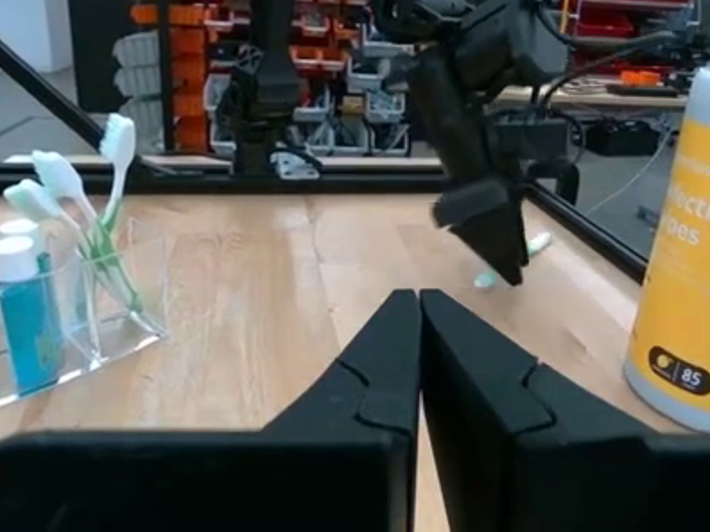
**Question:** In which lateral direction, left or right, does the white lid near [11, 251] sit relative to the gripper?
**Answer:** Left.

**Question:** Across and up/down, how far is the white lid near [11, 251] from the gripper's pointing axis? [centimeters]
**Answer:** 21.0 cm to the left; 8.1 cm down.

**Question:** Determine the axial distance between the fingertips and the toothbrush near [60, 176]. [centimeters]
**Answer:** 19.1 cm.

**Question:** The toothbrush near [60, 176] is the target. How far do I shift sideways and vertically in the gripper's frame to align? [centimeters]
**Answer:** 16.6 cm to the left; 3.2 cm down.

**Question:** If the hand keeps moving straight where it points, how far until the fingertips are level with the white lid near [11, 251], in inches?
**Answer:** 8.1 in.

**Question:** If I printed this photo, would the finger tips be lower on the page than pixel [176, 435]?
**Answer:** No.

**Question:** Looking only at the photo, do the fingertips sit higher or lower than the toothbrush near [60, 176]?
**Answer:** Lower.

